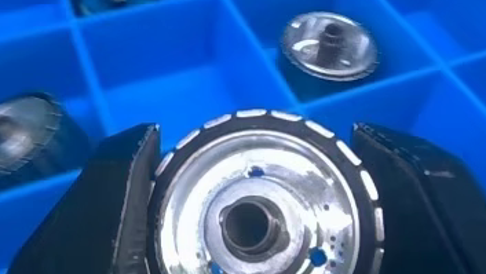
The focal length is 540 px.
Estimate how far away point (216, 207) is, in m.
0.090
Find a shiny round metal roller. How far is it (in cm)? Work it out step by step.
Pixel: (263, 256)
Opposite edges: (153, 231), (382, 244)
Size in pixels = sqrt((382 - 153)^2 + (244 - 231)^2) = 229 px
Real size: about 3.7 cm
Distance from the camera = focal length * real size / size in pixels = 540 * 3.7 / 229 = 8.7 cm
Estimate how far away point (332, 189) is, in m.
0.089
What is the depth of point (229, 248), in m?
0.087
